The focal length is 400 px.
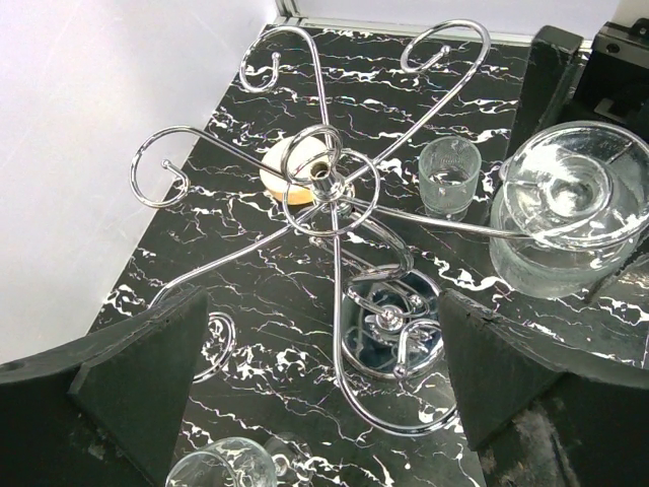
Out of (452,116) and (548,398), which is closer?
(548,398)

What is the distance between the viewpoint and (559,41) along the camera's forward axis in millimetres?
195

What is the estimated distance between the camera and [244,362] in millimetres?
532

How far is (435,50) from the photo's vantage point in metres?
0.66

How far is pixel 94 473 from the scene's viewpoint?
79mm

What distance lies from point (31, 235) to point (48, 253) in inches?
1.33

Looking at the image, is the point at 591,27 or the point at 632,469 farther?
the point at 591,27

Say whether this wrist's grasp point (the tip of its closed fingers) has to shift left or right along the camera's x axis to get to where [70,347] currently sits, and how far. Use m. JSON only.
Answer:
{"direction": "left", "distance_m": 0.055}

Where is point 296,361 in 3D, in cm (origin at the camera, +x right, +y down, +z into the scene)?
(-3.8, 14.9, 51.5)

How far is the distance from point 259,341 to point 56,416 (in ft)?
1.59

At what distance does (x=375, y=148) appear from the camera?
0.61m

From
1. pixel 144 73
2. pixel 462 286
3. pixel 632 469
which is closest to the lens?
pixel 632 469

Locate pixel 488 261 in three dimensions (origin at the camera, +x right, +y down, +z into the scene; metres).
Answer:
(0.208, 0.018, 0.504)

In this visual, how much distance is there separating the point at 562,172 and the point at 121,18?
58.0cm

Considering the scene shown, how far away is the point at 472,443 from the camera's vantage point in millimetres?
115

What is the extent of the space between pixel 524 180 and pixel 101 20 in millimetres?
559

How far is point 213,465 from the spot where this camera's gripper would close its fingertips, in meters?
0.27

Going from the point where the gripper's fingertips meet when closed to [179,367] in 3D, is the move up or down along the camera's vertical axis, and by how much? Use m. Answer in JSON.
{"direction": "down", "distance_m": 0.018}

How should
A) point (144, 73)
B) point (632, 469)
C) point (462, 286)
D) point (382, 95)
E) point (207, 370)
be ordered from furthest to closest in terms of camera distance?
point (382, 95) > point (144, 73) > point (207, 370) > point (462, 286) > point (632, 469)

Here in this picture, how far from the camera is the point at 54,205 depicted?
1.679 ft

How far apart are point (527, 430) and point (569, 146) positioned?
0.15 metres

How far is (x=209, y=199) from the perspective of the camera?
65.4cm

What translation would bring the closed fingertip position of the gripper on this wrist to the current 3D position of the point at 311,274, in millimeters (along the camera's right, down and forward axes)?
(-18, 19, 408)

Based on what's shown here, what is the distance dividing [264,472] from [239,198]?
16.10 inches

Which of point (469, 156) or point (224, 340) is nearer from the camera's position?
point (469, 156)

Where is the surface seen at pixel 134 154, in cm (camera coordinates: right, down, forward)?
(-29.4, -14.2, 60.2)

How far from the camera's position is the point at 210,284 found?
59.2 cm
